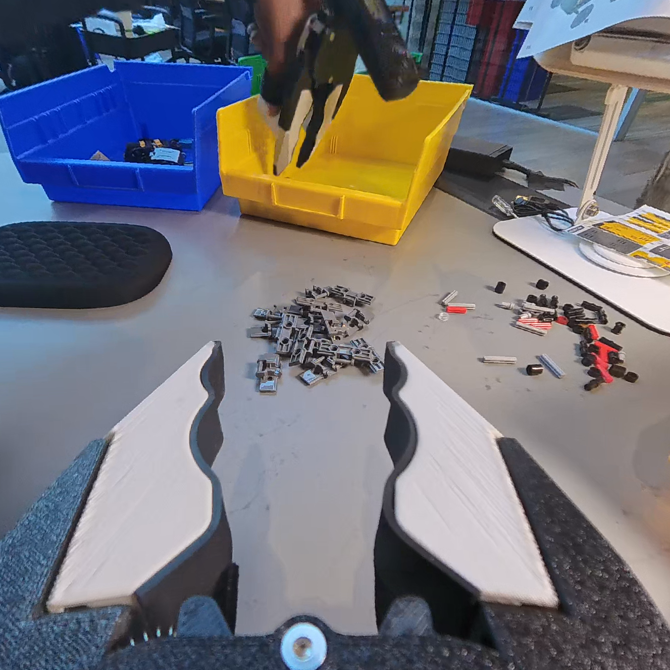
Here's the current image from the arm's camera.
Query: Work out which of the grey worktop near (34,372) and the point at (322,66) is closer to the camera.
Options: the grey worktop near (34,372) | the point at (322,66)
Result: the grey worktop near (34,372)
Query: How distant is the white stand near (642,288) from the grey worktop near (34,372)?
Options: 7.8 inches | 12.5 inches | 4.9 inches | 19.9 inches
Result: 19.9 inches
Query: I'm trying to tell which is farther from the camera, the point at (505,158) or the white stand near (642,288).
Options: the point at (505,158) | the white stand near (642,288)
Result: the point at (505,158)
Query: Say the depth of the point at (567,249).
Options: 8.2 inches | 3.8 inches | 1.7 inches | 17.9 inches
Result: 17.9 inches
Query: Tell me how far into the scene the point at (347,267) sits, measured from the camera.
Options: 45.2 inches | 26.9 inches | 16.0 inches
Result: 16.0 inches
